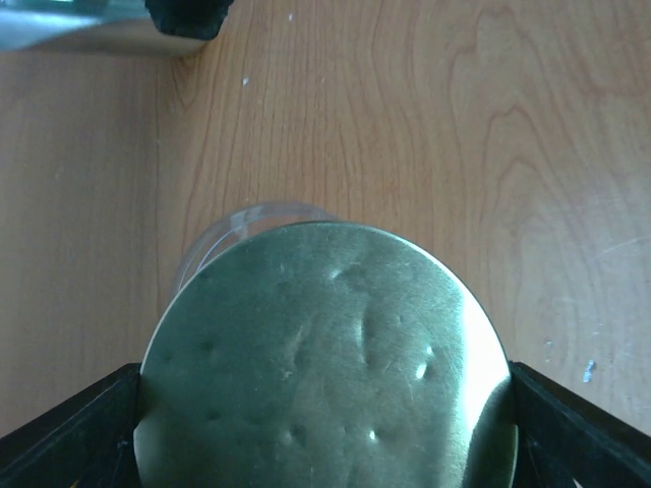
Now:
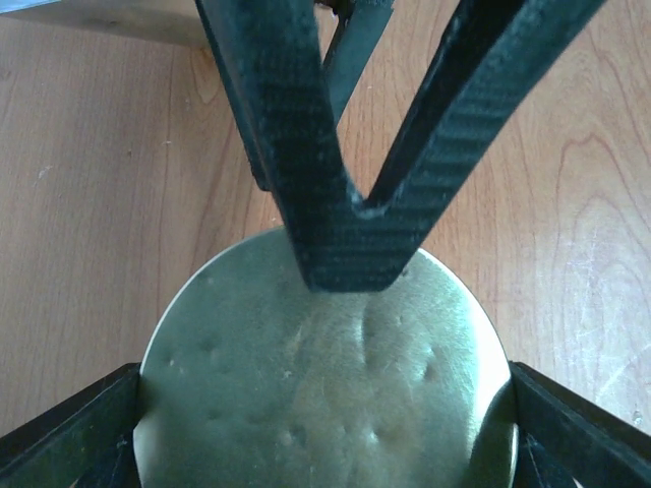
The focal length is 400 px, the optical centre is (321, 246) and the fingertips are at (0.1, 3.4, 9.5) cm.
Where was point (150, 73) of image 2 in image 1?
[138, 83]
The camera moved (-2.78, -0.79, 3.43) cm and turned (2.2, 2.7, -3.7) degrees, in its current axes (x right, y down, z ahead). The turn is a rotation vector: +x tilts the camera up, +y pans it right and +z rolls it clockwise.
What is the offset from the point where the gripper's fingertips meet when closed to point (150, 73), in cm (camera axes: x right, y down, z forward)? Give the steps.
Same point in image 1: (138, 83)
Lens distortion: small
Corrected for the turn = (138, 83) rotated by (-2.2, -2.7, 3.7) degrees = (128, 85)
Parallax in x = 128 - 150 = -22 px
Pixels from centre = 128 - 321 = -193 px
Depth = (focal length * move right - pixels from centre * move ahead) / parallax = (400 * (-2.78) - (-193) * 3.43) / (-22) = (-1112 - (-661.99)) / (-22) = -450.01 / (-22) = 20.5 cm
Right of the camera ≈ -8.9 cm
Down from the camera ≈ -8.9 cm
From the fingertips = (right, down, depth) - fingertips = (-8.9, -8.9, 20.5) - (0.1, 3.4, 9.5) = (-9.0, -12.3, 11.0) cm
Between the fingers? no
